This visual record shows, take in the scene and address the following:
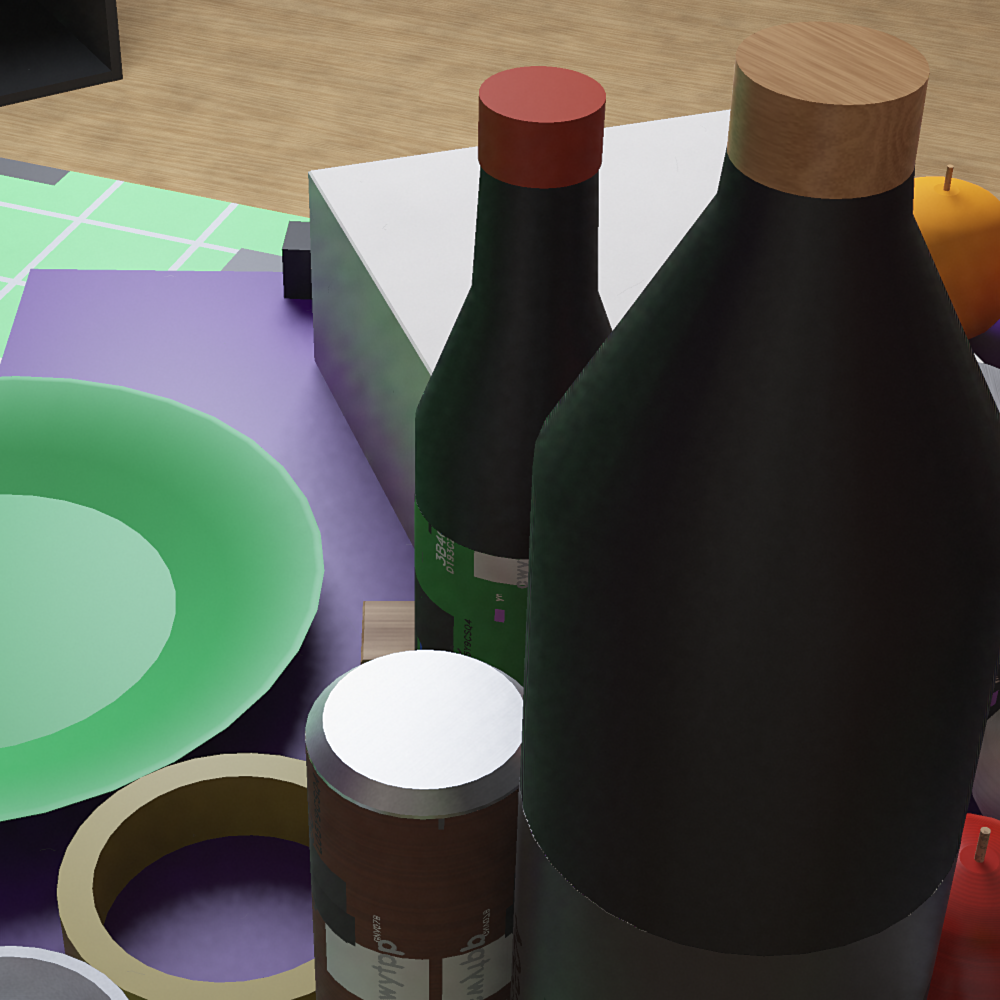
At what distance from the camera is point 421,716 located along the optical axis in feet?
1.534

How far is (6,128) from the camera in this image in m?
2.282

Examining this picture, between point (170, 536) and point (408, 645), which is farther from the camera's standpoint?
point (170, 536)

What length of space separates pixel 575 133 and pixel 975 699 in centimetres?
18.1

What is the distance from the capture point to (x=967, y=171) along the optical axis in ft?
7.401

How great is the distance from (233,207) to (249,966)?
1.412ft

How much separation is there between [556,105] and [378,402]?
0.853ft

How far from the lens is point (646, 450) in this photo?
34.7 cm

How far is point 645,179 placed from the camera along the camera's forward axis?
0.777 meters

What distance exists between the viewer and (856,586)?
0.341 metres

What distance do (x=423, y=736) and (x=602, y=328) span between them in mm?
124

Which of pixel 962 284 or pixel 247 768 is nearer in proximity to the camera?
pixel 247 768

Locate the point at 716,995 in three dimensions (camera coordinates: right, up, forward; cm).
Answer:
(4.0, -9.2, 39.5)

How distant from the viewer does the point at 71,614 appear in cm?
69.4

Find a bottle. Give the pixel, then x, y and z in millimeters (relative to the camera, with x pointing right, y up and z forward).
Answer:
(765, 578), at (43, -13, 340)

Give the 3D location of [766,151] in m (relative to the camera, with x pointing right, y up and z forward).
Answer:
(0.041, 0.054, 0.327)

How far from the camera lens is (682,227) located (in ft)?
2.457

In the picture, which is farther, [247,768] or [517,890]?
[247,768]
